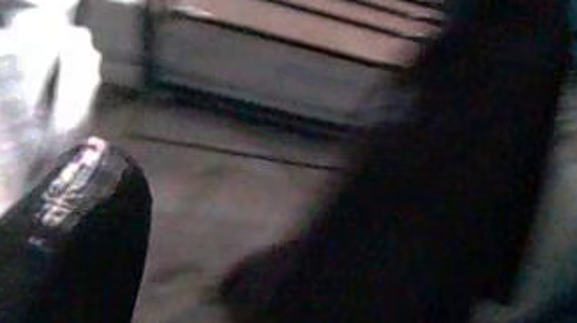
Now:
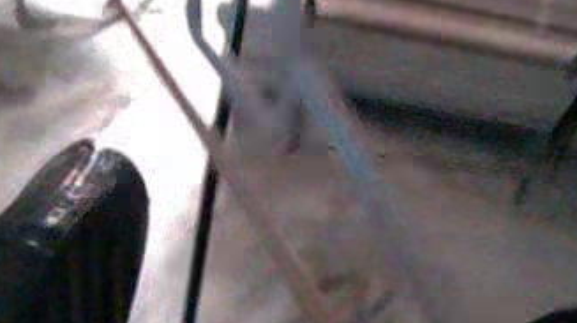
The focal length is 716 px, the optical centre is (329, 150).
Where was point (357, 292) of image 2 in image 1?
[197, 281]
